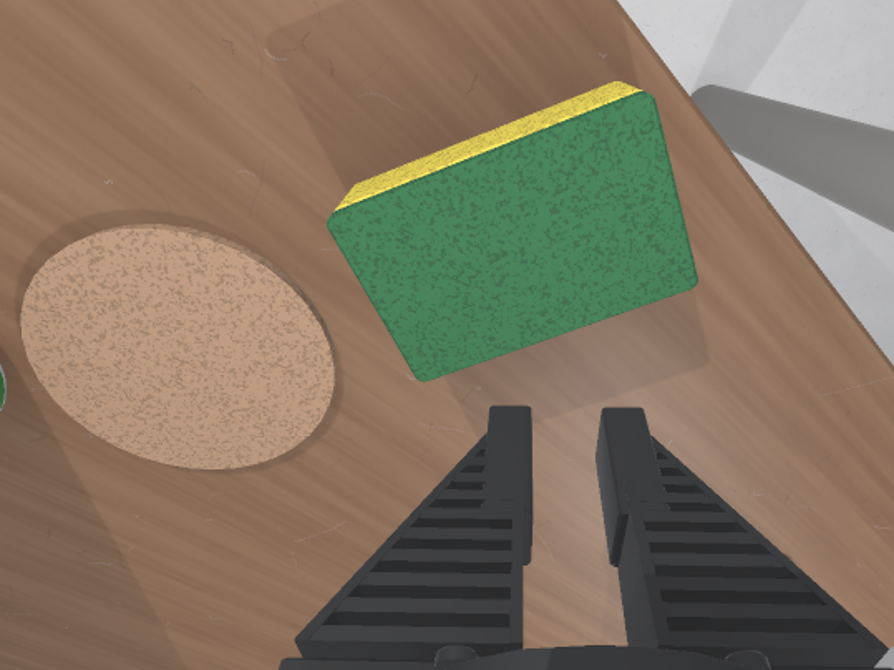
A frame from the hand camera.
Moving straight along its axis, the tool tip reaches the level of the sponge after 1.8 in.
The forward distance from the fingertips along the gripper's pointing direction to the coaster seen at (179, 345) is 2.4 in.
The spot at (17, 581) lies roughly 11.3 in from the fingertips.
